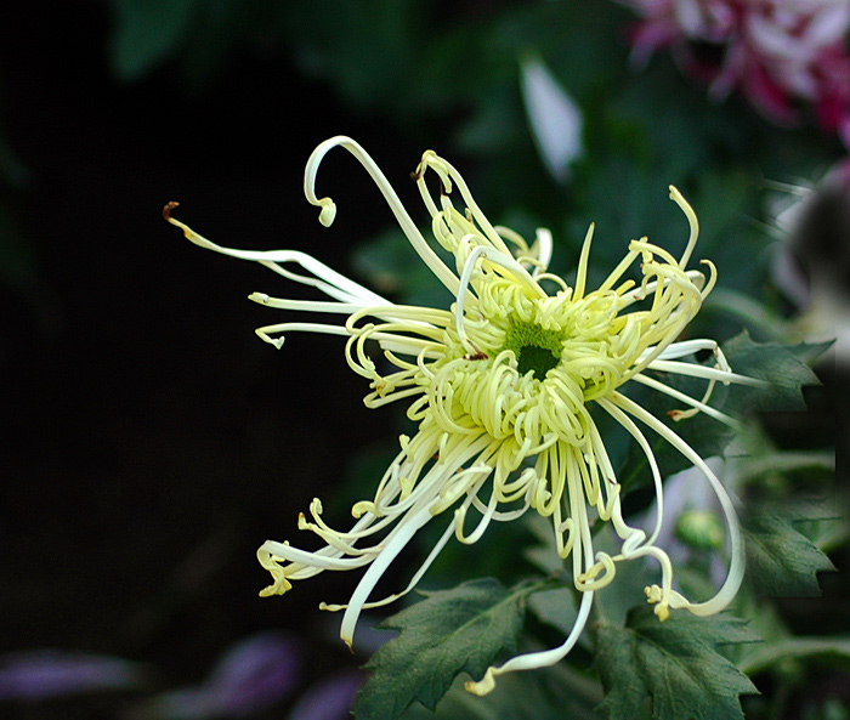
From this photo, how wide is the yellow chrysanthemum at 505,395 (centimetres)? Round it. 12
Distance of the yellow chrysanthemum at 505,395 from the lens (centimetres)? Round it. 30
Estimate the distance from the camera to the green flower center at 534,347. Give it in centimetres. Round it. 31
